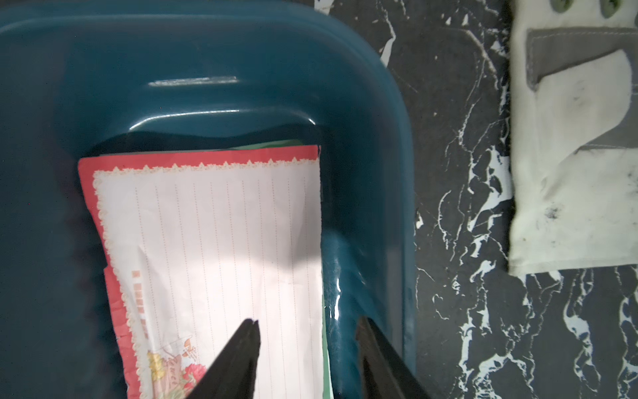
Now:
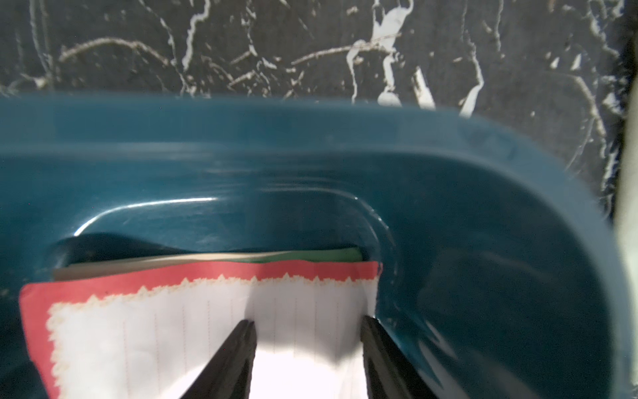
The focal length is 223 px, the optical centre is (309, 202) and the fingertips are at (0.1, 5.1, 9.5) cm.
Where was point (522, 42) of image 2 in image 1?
[421, 7]
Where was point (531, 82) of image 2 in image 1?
[431, 35]
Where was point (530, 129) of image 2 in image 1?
[435, 68]
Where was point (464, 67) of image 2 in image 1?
[380, 26]
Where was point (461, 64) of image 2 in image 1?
[378, 24]
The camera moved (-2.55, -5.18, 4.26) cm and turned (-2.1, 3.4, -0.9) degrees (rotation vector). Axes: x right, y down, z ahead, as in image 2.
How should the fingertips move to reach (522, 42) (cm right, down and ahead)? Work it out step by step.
In image 1: (421, 7)
Lens distortion: small
Corrected for the turn = (421, 7) rotated by (2.1, -3.4, 0.9) degrees = (411, 0)
Shift in x = 411 - 522 = -111 px
Pixels from centre = 411 - 309 = 102 px
Depth = (focal length × move right - pixels from centre × move ahead) / shift = (223 × (-2.55) - 102 × 4.26) / (-111) = (-568.65 - 434.52) / (-111) = -1003.17 / (-111) = 9.0 cm
Right of the camera ≈ 8.6 cm
Down from the camera ≈ -6.0 cm
From the fingertips = (right, down, depth) - fingertips = (8.6, -6.0, 9.0) - (0.1, 5.1, 9.5) = (8.5, -11.1, -0.5) cm
If I closed now, would that point be between the fingertips? no
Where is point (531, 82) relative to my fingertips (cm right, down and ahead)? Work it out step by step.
In image 1: (431, 35)
Lens distortion: small
Corrected for the turn = (431, 35) rotated by (2.1, -3.4, 0.9) degrees = (420, 29)
Shift in x = 420 - 531 = -111 px
Pixels from centre = 420 - 309 = 111 px
Depth = (focal length × move right - pixels from centre × move ahead) / shift = (223 × (-2.55) - 111 × 4.26) / (-111) = (-568.65 - 472.86) / (-111) = -1041.51 / (-111) = 9.4 cm
Right of the camera ≈ 9.3 cm
Down from the camera ≈ -4.7 cm
From the fingertips = (right, down, depth) - fingertips = (9.3, -4.7, 9.4) - (0.1, 5.1, 9.5) = (9.2, -9.8, -0.1) cm
If I closed now, would that point be between the fingertips? no
